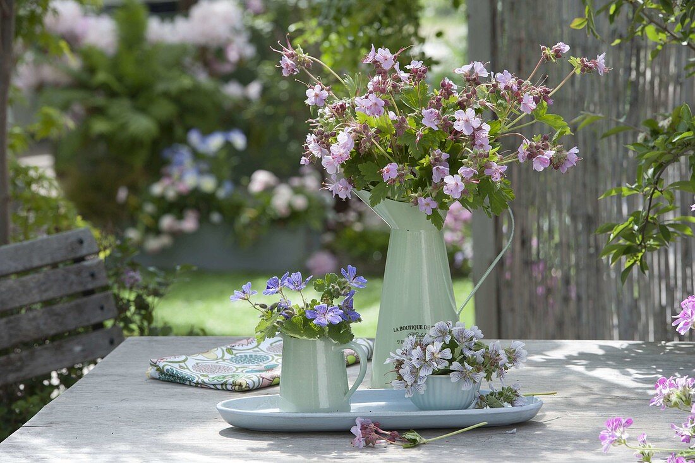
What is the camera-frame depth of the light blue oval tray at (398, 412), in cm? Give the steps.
Edge pixels: (218, 412), (542, 405)
Physical size parallel to the image plane ≈ 39.7 cm
Size in the image = √((542 - 218)² + (412 - 405)²) = 324 px
Focal length ≈ 2480 px
Depth = focal length × physical size / size in the image = 2480 × 39.7 / 324 = 303.9 cm
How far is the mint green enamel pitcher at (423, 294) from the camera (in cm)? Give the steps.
Edge pixels: (388, 200), (387, 388)
Physical size parallel to the image plane ≈ 24.2 cm
Size in the image = √((388 - 387)² + (388 - 200)²) = 188 px
Depth = focal length × physical size / size in the image = 2480 × 24.2 / 188 = 319.2 cm
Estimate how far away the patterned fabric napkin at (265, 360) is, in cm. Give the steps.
Edge pixels: (161, 380), (370, 339)
Physical size parallel to the image plane ≈ 28.8 cm
Size in the image = √((370 - 161)² + (380 - 339)²) = 213 px
Depth = focal length × physical size / size in the image = 2480 × 28.8 / 213 = 335.3 cm
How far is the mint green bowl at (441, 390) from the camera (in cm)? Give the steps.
Edge pixels: (413, 393), (478, 392)
Physical size parallel to the image plane ≈ 8.0 cm
Size in the image = √((478 - 413)² + (393 - 392)²) = 65 px
Depth = focal length × physical size / size in the image = 2480 × 8.0 / 65 = 305.2 cm
